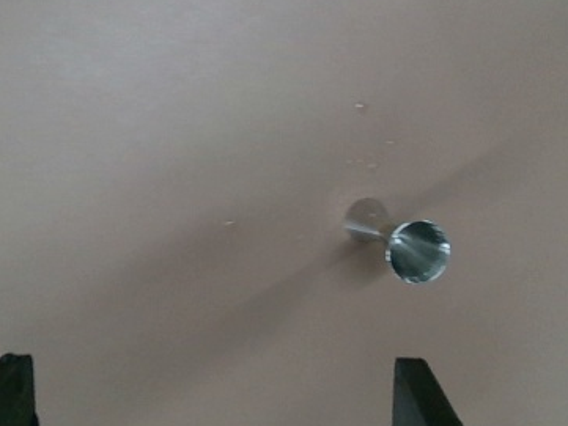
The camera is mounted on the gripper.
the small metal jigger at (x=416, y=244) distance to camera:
18.4 inches
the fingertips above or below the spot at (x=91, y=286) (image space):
Below
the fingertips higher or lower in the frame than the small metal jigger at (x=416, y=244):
Lower
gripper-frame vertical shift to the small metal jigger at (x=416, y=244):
1.8 inches down
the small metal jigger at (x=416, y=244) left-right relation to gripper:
Right
